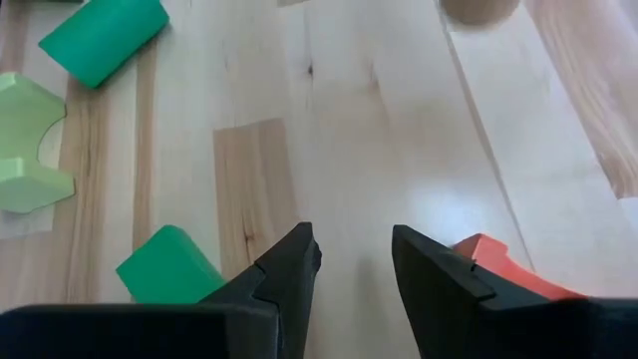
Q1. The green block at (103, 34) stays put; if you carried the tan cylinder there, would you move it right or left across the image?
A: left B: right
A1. A

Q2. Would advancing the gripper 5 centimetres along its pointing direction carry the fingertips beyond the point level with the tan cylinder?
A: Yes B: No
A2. B

